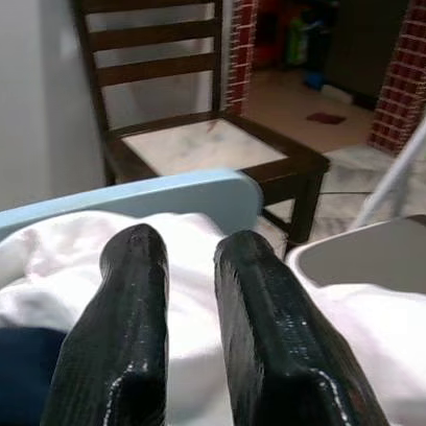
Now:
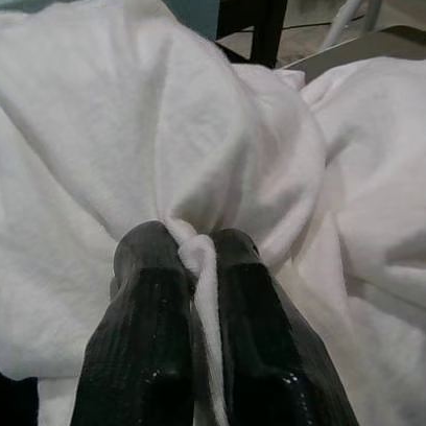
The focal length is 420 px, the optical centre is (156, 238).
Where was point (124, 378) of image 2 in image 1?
on the gripper
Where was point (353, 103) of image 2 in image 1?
hidden
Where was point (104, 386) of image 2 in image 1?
on the gripper
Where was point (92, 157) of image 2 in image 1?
hidden
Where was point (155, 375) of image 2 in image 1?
on the gripper
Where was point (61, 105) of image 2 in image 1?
hidden
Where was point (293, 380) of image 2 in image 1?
on the gripper
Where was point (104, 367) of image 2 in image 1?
on the gripper
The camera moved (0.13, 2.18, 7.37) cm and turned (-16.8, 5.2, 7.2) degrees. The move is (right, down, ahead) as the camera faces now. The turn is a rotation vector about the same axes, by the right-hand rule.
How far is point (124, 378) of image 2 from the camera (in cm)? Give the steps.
Same point in image 1: it moves with the camera, so can't triangulate
Estimated depth ≈ 5.9 cm
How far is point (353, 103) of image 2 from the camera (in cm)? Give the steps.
Same point in image 1: hidden, so can't triangulate
Estimated depth ≈ 13.4 cm
